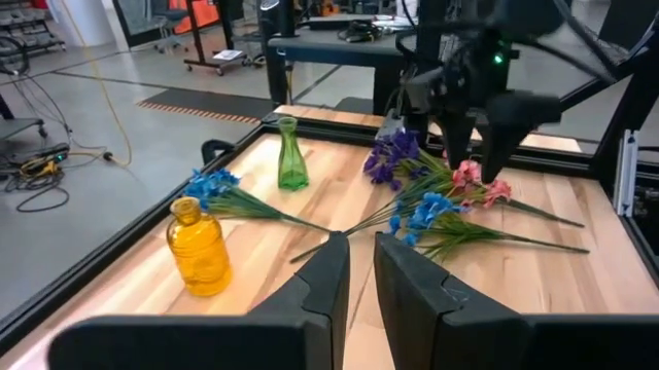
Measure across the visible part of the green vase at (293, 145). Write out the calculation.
True size ≈ 13.5 cm
Opposite edges: (293, 118), (293, 190)
Size in pixels = 190 - 118 = 72 px
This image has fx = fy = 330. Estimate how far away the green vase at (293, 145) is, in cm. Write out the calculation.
Depth = focal length · true size / size in pixels = 330 · 13.5 / 72 = 61.9 cm
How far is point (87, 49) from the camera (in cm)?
455.8
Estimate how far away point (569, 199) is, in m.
0.589
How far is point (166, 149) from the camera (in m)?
2.597
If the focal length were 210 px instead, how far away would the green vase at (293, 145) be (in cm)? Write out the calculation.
Depth = focal length · true size / size in pixels = 210 · 13.5 / 72 = 39.4 cm
